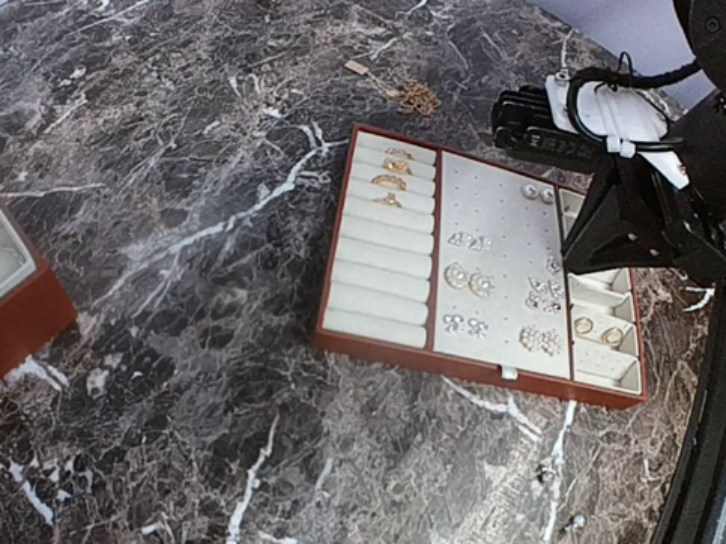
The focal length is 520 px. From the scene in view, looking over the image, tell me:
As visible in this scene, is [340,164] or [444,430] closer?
[444,430]

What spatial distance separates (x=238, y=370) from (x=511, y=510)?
6.72 inches

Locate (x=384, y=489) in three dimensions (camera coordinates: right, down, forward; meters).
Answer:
(0.012, 0.112, 0.251)

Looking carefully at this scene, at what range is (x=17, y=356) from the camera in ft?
0.751

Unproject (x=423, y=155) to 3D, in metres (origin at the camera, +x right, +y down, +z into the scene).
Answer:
(0.041, -0.078, 0.342)

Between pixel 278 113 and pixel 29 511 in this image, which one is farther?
pixel 278 113

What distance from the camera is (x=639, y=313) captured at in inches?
13.73

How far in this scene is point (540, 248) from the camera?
0.323 meters

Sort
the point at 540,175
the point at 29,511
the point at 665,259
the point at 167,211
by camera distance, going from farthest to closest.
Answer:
the point at 540,175 → the point at 167,211 → the point at 665,259 → the point at 29,511

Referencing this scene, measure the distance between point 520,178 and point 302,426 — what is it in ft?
0.738

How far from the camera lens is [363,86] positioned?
0.396m

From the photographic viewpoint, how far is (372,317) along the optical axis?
27.4 cm

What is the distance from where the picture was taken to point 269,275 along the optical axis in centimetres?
29.6

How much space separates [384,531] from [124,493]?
13.3 cm

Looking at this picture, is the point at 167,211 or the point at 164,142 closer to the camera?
the point at 167,211

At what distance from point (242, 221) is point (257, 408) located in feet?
0.381

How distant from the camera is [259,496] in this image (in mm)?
235

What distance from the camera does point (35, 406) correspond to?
22.7 cm

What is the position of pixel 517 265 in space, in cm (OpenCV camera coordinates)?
(9.6, -0.5, 31.1)

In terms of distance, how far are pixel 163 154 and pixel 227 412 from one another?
180mm

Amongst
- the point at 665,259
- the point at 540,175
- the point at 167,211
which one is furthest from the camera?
the point at 540,175

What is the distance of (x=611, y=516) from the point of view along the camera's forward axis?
0.268 metres

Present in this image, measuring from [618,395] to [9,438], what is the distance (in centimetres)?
35.0
